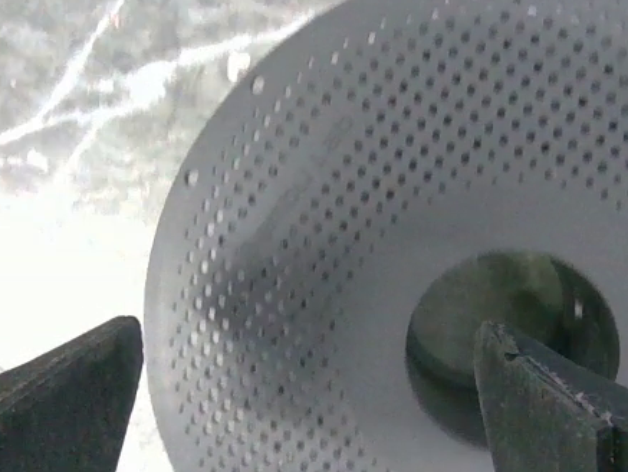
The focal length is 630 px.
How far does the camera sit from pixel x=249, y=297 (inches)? 6.6in.
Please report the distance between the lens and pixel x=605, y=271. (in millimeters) I'd say 154mm.
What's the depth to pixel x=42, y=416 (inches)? That's 3.8in.
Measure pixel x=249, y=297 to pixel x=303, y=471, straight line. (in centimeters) Approximately 5.1cm.
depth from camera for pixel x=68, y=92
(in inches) The camera is 9.4in from pixel x=68, y=92.
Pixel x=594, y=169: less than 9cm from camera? no
